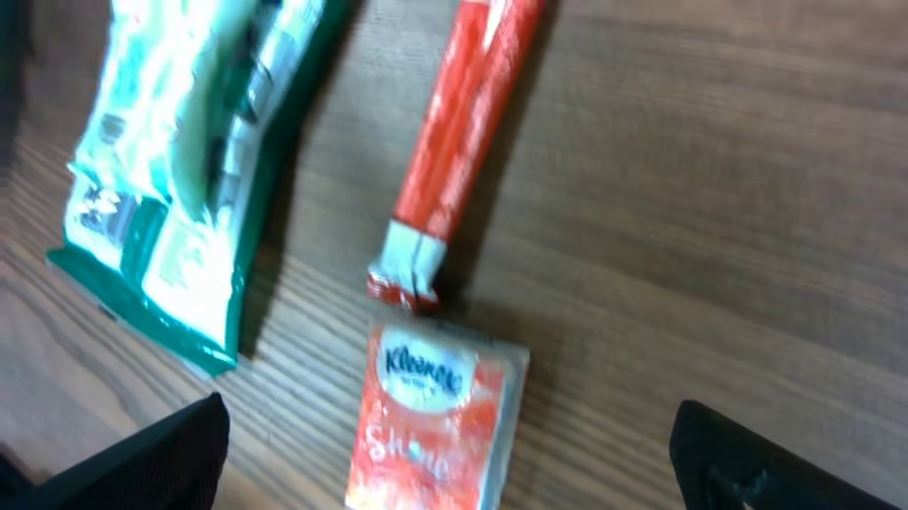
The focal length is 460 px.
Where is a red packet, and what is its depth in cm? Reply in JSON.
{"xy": [497, 23], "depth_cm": 15.3}
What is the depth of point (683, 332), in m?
0.144
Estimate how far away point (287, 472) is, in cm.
21.8
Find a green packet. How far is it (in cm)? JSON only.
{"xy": [159, 264], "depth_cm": 22.7}
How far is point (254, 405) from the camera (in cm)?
22.5
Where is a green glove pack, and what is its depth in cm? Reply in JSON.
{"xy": [216, 63], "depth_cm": 18.2}
